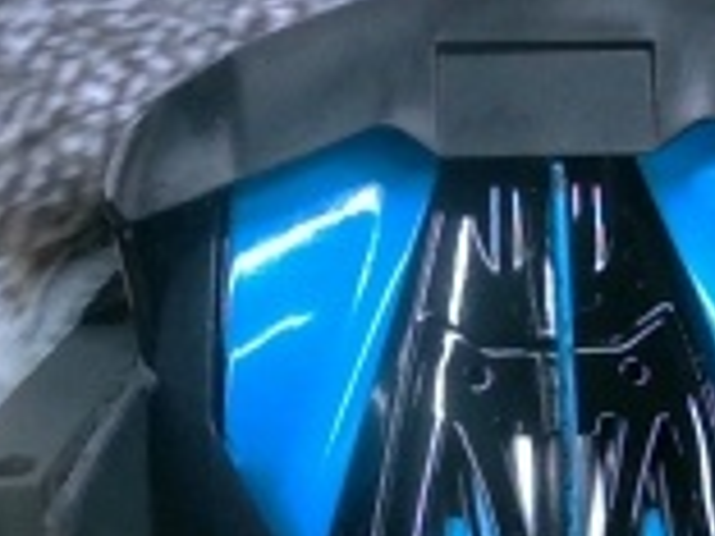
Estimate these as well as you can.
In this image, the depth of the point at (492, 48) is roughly 0.077 m.
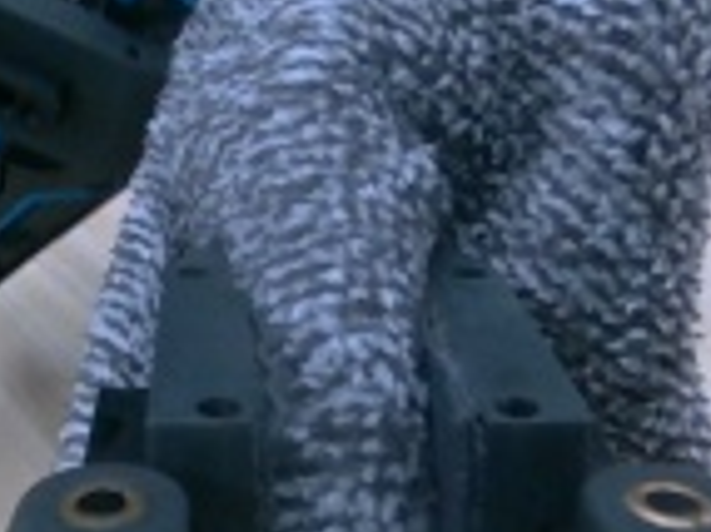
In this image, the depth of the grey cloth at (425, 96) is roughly 0.103 m.
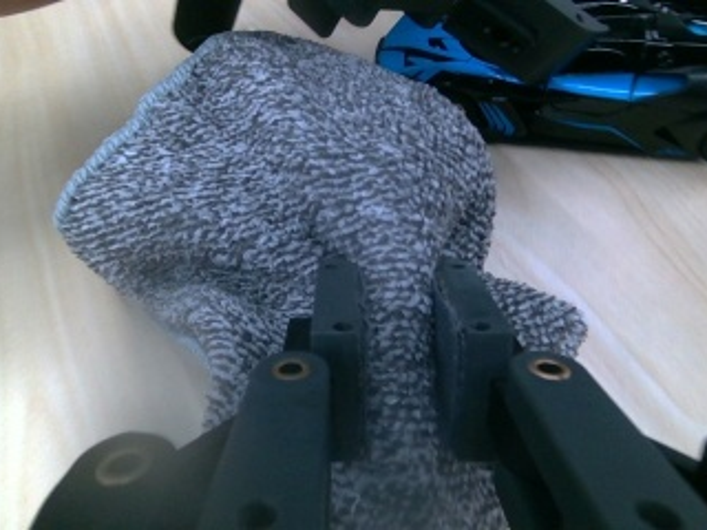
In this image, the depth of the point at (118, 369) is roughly 0.152 m.
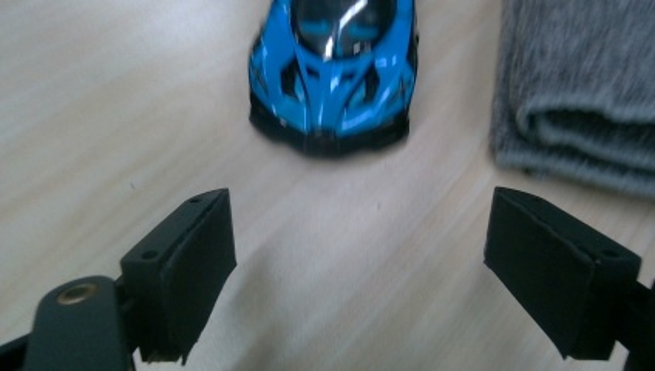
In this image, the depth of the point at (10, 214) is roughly 0.130 m.
